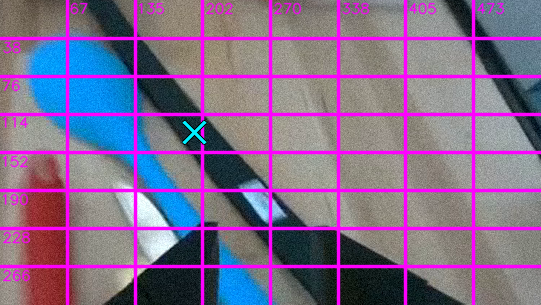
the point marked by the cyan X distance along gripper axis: 0.155 meters.
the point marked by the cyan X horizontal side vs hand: Left.
